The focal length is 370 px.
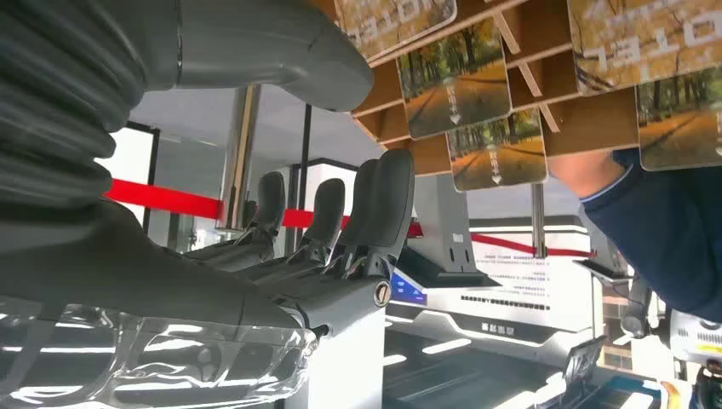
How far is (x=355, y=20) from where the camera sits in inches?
5.41

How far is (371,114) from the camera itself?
0.206m

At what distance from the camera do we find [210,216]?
0.819 meters

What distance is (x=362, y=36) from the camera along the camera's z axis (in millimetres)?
137
